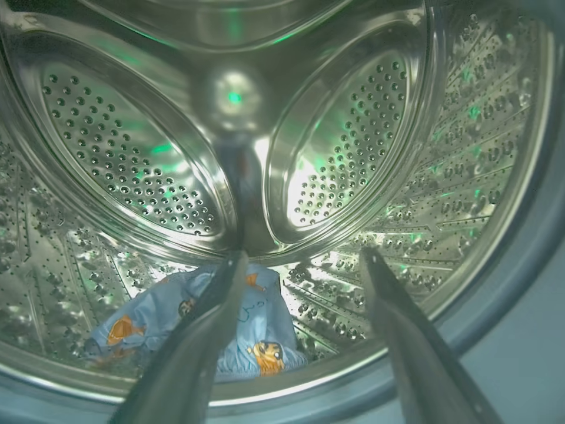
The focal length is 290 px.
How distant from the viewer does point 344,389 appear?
7.08 inches

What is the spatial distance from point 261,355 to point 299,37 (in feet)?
1.06

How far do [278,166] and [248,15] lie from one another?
16.7cm

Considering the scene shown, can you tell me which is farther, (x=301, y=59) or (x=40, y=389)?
(x=301, y=59)

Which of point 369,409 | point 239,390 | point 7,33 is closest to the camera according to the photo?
point 369,409

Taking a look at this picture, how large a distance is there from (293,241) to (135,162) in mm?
242

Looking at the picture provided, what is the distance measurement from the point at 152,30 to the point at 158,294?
0.28 meters

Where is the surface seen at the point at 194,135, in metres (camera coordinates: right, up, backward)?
(-0.107, 0.093, -0.374)

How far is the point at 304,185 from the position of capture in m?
0.41

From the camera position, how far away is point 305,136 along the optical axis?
0.38m

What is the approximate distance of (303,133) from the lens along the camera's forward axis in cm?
37.5

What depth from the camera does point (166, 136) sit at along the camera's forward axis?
381 mm

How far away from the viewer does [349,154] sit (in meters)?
0.39

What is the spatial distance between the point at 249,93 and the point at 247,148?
0.06 metres

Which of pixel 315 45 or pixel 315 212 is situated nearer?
pixel 315 45

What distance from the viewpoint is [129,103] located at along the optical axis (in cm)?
36.3

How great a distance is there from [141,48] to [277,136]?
172 mm

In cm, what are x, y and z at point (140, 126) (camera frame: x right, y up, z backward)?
(-17.2, 10.4, -37.4)

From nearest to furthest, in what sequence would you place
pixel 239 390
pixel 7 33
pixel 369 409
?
pixel 369 409
pixel 239 390
pixel 7 33

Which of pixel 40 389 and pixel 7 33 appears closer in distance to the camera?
pixel 40 389

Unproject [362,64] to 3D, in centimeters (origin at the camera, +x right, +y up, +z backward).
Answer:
(9.5, 17.2, -33.6)

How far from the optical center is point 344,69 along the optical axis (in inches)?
13.38

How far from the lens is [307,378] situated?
0.648 feet
